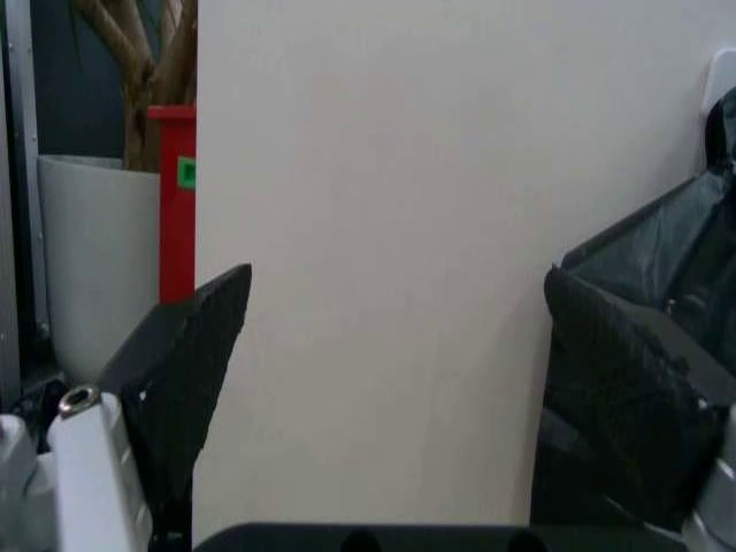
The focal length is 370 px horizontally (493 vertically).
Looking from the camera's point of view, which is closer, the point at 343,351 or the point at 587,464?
the point at 587,464

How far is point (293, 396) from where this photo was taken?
20.24 inches

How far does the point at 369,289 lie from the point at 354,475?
195mm

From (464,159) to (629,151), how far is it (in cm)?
17.4

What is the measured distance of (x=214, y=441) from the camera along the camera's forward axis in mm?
544

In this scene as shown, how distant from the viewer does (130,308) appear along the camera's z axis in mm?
762

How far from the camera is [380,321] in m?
0.48

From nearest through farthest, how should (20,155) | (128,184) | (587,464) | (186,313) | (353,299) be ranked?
(186,313)
(587,464)
(353,299)
(128,184)
(20,155)

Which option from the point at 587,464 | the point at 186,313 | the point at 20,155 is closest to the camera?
the point at 186,313

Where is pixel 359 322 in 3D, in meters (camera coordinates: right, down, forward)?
(-0.010, 0.042, 0.484)

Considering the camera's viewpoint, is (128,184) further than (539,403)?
Yes

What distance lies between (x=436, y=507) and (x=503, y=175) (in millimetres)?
328

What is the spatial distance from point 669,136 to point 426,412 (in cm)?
35.5

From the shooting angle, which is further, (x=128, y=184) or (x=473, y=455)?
(x=128, y=184)

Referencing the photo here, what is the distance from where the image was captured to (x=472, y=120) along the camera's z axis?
430 mm

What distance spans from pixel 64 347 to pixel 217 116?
0.61 metres

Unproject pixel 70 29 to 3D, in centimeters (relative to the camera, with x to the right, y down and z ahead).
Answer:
(-79.1, -49.8, 98.6)

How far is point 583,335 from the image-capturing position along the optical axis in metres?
0.10

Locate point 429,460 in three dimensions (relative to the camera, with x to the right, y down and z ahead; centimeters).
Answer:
(8.1, 17.8, 48.7)

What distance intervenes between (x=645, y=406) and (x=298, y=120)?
0.45 m

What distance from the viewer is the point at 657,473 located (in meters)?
0.08

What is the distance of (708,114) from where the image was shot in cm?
37.6

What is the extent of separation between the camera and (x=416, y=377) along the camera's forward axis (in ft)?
1.57
